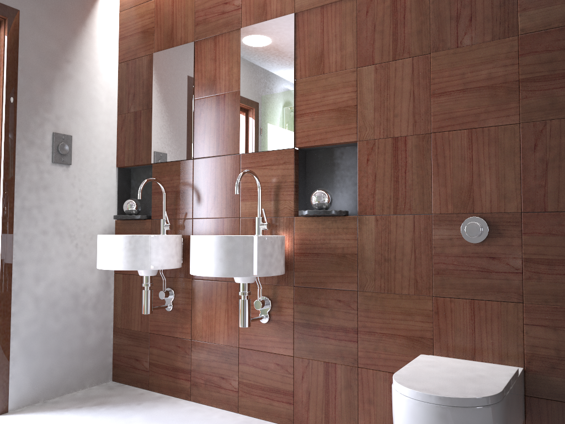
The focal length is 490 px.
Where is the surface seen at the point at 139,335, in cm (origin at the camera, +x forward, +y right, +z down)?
(278, -81, 70)

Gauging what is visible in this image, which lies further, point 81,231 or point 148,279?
point 81,231

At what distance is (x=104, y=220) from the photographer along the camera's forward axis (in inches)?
113

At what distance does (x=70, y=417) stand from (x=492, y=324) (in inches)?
76.2

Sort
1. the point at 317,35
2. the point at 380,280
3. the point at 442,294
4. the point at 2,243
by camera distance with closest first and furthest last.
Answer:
the point at 442,294 → the point at 380,280 → the point at 317,35 → the point at 2,243

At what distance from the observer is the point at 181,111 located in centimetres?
266

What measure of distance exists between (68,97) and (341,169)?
1577 mm

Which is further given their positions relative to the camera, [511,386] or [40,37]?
[40,37]

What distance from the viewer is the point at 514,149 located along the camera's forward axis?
5.74ft

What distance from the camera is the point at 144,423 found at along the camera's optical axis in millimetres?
2253

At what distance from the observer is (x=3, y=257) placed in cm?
238

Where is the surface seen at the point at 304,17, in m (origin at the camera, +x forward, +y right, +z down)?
(2.26, 0.10, -0.90)

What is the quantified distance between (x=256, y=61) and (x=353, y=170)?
731 millimetres

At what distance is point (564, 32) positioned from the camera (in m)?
1.67

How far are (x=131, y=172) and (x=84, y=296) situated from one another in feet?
2.63

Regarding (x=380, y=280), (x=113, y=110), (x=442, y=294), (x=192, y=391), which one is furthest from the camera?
(x=113, y=110)

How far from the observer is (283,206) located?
2283 mm

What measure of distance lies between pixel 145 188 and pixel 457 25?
6.38 feet

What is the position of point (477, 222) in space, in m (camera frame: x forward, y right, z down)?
(1.80, 0.72, 0.04)

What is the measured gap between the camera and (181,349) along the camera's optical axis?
2.60 meters

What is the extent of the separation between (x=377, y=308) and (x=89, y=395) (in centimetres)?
168

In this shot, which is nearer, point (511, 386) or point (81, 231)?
point (511, 386)

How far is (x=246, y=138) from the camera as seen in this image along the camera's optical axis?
241 centimetres
